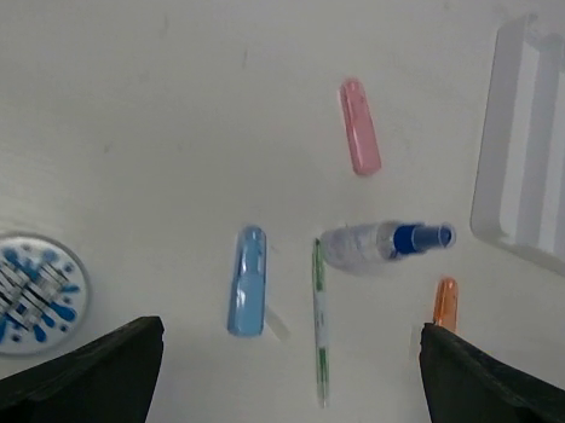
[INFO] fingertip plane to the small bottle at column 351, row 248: 17.3 centimetres
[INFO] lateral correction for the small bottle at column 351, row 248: right
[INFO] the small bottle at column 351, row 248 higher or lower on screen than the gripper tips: higher
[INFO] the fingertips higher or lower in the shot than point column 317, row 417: higher
